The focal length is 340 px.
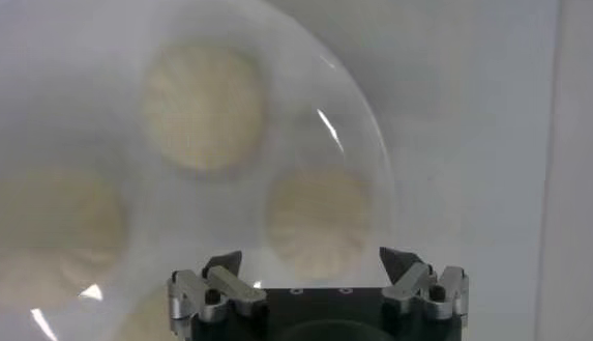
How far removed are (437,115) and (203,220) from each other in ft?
0.714

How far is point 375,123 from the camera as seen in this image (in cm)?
24.9

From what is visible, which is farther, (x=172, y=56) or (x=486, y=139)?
(x=486, y=139)

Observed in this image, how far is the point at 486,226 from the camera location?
0.322m

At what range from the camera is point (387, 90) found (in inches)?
11.31

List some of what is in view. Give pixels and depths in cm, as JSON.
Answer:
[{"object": "white plate", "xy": [366, 158], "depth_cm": 25.3}]

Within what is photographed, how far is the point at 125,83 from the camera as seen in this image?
217mm

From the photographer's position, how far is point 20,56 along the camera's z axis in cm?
19.0

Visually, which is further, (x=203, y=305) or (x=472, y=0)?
(x=472, y=0)

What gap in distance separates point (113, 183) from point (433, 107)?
261 mm

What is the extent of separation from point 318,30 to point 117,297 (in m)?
0.238

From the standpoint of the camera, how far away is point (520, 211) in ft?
1.101

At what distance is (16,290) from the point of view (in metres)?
0.200

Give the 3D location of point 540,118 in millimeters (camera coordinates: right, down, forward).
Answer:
(248, -53, 344)

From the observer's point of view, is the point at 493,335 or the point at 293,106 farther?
the point at 493,335

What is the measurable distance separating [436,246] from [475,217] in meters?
0.051

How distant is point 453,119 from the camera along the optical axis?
30.9 centimetres

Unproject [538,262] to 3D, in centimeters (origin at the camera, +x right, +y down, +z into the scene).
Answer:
(25.0, 9.5, 34.5)
